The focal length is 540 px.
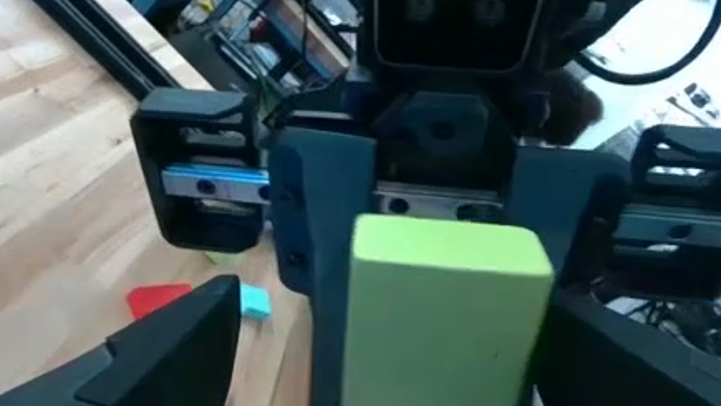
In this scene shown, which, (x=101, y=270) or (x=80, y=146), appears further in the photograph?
(x=80, y=146)

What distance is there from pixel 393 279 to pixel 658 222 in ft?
0.369

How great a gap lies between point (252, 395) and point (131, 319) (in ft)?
0.424

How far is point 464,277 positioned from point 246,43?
3.004m

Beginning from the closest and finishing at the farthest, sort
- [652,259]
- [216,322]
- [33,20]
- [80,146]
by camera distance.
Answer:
[216,322] → [652,259] → [80,146] → [33,20]

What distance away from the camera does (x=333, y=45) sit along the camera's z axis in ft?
5.360

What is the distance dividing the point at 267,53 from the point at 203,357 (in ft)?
10.508

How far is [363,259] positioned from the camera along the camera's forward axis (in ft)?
0.290

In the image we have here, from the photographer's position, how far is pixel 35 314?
0.362m

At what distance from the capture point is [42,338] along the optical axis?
355mm

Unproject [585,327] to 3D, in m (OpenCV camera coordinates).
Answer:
(0.036, 0.020, 0.086)

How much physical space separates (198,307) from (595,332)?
2.46 inches

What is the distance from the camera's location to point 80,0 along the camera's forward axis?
2.077 ft

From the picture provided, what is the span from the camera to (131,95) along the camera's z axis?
24.54 inches

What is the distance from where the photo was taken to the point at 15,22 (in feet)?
1.768

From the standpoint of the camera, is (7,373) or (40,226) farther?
(40,226)

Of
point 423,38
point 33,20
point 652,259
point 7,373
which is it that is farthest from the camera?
point 33,20

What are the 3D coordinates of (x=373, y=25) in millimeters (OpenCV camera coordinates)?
(3, -48, 145)

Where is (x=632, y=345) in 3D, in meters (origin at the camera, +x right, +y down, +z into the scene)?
(0.039, 0.020, 0.077)

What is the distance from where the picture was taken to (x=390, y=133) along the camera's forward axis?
0.162 m

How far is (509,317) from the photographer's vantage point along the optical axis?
9.1 centimetres

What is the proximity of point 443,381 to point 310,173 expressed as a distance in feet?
0.259

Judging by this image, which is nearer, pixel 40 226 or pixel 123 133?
pixel 40 226
